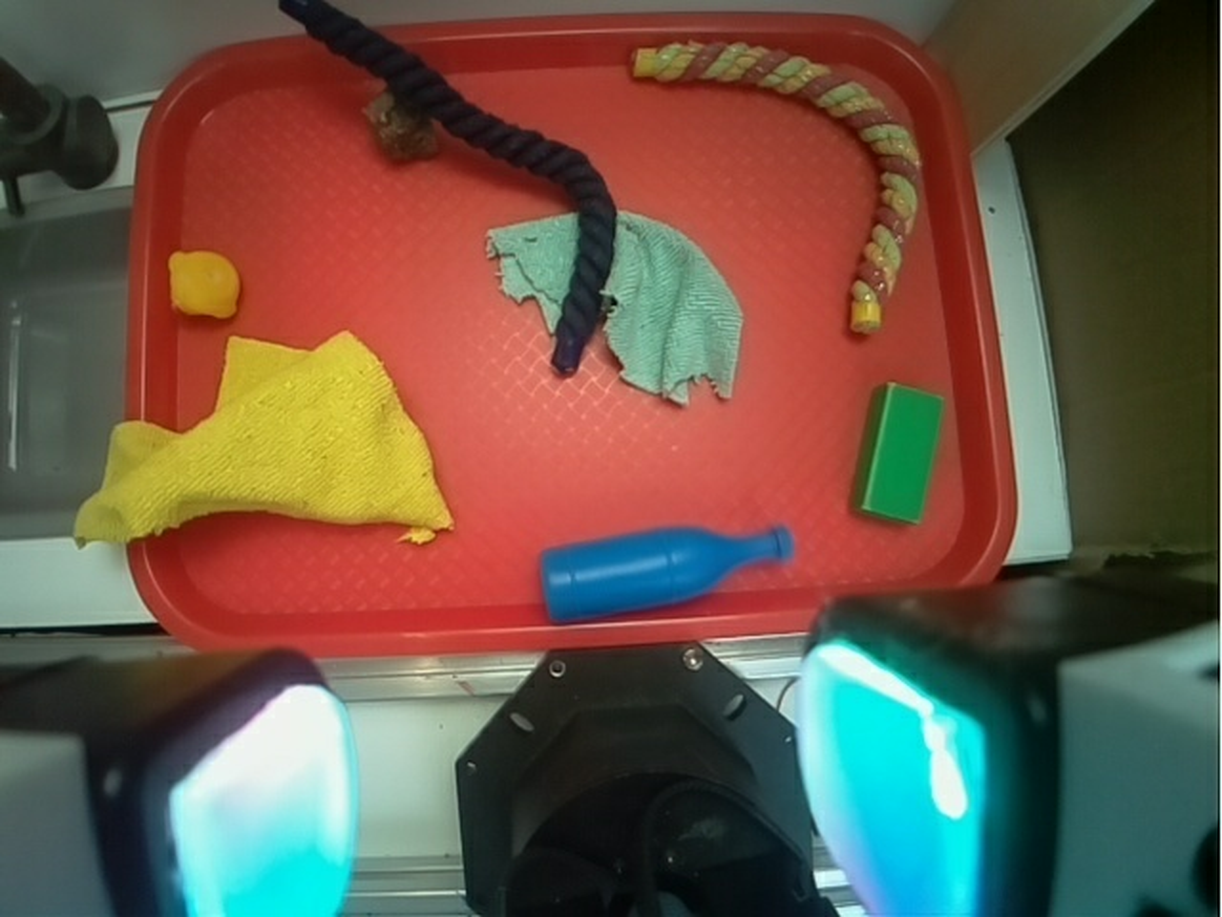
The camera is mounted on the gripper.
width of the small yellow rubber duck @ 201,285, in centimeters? ~3.4 centimeters.
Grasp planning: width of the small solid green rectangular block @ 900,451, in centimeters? ~3.8 centimeters.
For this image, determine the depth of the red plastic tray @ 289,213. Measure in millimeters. ~324 millimeters.
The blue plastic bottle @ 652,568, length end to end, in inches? ~4.9 inches.
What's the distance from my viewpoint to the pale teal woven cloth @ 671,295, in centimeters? ~31.8 centimeters.
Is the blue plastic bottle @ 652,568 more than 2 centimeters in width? Yes.
